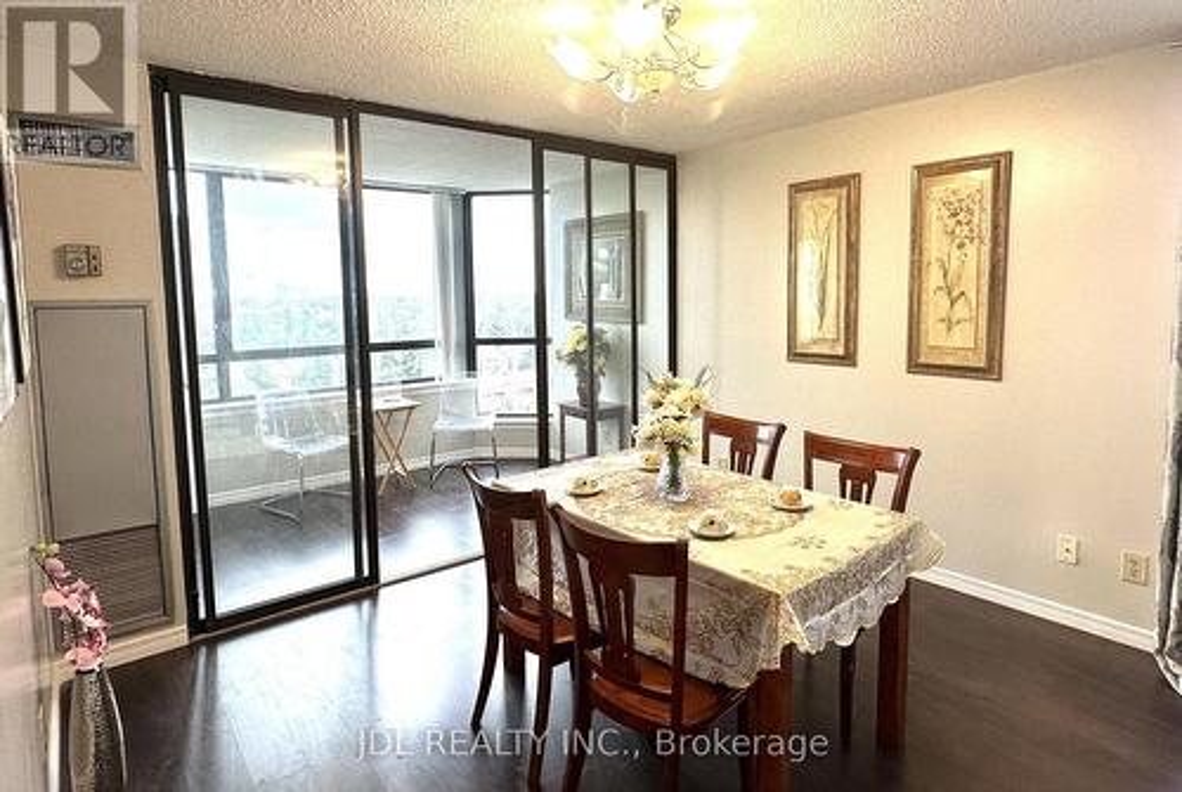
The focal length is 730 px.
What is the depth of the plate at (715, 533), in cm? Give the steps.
Edges: (690, 533), (734, 531)
Real span: about 13.5 cm
Span in the image = sqrt((734 - 690)^2 + (533 - 531)^2) = 44 px
Distance = focal length * real span / span in the image = 730 * 13.5 / 44 = 224.0 cm
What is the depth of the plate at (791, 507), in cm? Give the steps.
Edges: (770, 504), (812, 509)
Real span: about 14.5 cm
Span in the image = sqrt((812 - 770)^2 + (509 - 504)^2) = 42 px
Distance = focal length * real span / span in the image = 730 * 14.5 / 42 = 252.0 cm
